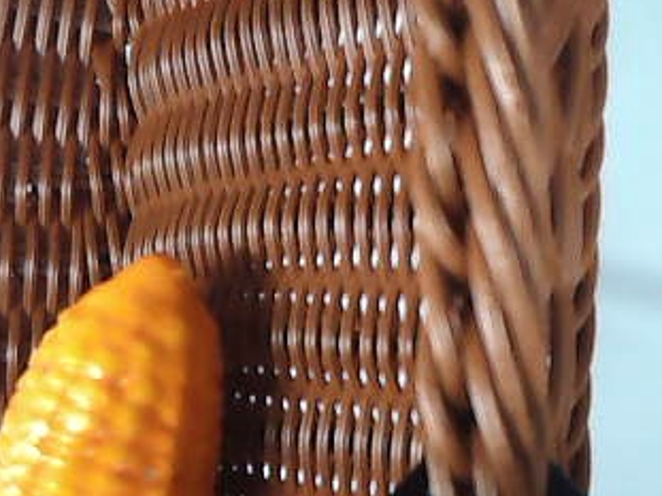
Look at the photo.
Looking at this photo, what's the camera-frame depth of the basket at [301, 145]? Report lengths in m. 0.203
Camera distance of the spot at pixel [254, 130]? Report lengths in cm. 21.3
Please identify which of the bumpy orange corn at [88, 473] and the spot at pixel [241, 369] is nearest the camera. bumpy orange corn at [88, 473]
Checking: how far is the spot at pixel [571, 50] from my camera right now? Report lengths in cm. 11.0
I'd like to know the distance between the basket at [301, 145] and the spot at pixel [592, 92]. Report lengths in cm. 9.2
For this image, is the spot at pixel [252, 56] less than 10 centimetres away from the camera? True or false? false
